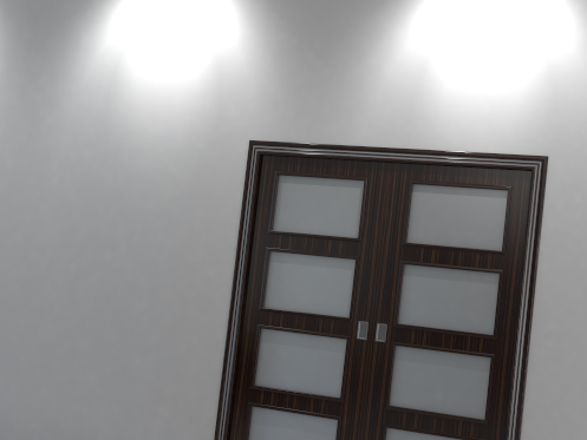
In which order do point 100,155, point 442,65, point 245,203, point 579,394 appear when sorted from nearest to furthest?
point 579,394, point 442,65, point 245,203, point 100,155

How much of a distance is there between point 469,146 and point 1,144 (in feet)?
10.3

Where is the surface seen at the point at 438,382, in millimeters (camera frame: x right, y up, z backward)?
(786, -881, -5628)

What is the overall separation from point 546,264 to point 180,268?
218 centimetres

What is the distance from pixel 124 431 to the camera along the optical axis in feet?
20.8

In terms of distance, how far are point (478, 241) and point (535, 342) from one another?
0.62 meters

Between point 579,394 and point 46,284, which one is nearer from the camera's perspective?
point 579,394

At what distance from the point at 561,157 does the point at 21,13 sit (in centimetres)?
369

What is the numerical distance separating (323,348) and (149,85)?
1980 mm

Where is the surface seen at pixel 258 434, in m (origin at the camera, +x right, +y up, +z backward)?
(-0.20, -1.23, -6.02)

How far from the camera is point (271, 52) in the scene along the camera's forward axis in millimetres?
6209

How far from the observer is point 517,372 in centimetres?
542

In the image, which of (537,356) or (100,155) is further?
(100,155)

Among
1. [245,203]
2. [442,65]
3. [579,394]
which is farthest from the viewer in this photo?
[245,203]

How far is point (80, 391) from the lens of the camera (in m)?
6.48

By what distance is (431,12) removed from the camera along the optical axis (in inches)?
230

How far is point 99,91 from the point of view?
21.9 feet

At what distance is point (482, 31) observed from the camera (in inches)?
224

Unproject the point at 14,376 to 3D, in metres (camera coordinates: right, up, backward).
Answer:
(-1.76, -0.99, -6.69)

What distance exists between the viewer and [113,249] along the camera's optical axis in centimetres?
650

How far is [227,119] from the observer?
6.28 m

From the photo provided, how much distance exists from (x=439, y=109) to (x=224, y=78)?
1.36 meters

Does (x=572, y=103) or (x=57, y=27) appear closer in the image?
(x=572, y=103)
